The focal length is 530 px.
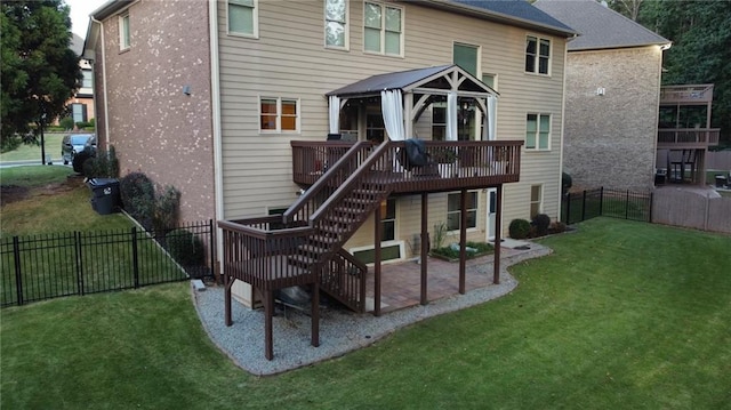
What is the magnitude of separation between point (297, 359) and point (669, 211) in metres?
19.1

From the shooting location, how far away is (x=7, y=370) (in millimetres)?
8625

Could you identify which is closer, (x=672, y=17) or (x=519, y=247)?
(x=519, y=247)

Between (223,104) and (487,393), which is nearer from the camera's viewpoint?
(487,393)

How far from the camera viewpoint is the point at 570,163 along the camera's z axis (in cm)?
3023

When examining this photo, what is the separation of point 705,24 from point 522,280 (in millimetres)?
38335

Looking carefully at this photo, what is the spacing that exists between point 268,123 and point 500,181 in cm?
602

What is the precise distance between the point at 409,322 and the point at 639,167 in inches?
864

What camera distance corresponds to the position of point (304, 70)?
45.2ft

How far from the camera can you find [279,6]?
518 inches

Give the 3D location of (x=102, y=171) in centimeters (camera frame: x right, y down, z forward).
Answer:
(-943, -119, 1911)

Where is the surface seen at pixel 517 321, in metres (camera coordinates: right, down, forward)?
(3.28, 2.50, 11.48)

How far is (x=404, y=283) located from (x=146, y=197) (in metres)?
7.80

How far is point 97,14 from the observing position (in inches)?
701

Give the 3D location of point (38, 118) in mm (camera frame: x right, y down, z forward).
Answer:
(-12079, -3204, 19703)

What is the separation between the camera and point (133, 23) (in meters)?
16.3

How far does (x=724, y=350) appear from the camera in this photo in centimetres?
1038

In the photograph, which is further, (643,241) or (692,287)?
(643,241)

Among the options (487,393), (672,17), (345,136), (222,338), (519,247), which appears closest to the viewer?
(487,393)

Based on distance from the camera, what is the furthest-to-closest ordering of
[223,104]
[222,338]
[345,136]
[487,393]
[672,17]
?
[672,17], [345,136], [223,104], [222,338], [487,393]

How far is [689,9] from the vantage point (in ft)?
139

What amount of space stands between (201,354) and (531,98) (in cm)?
1514

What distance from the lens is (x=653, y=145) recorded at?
27.6 meters
